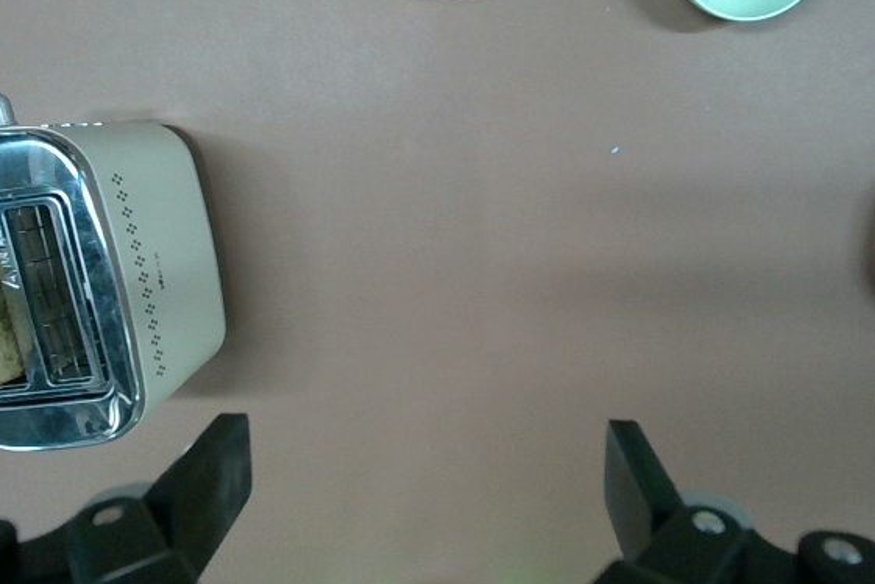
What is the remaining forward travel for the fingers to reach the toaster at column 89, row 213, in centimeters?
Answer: 27.9 centimeters.
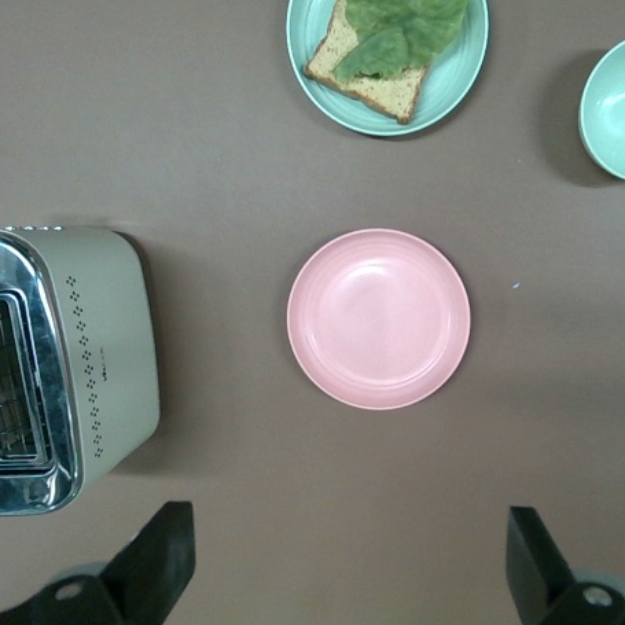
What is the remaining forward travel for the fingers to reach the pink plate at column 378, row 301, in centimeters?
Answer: 43.9 centimeters.
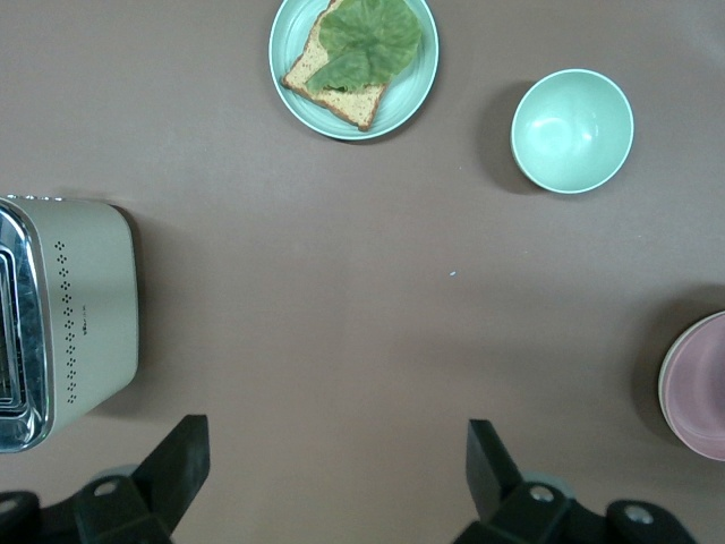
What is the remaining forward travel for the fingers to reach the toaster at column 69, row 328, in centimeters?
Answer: 27.6 centimeters.
